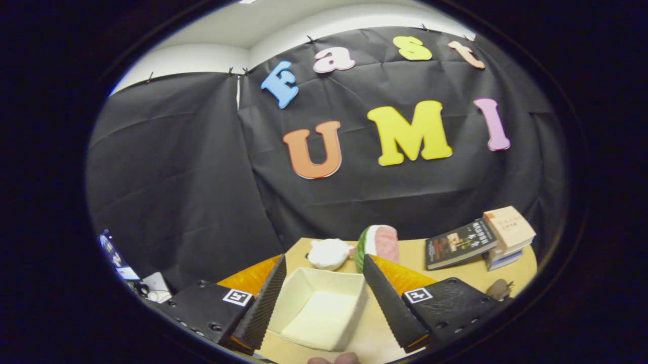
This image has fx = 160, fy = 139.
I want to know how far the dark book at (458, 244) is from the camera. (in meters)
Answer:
That's 0.391 meters.
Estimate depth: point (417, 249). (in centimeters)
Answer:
Estimated at 55.3 centimeters.
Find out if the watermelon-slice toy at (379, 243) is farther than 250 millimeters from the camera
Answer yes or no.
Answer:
yes
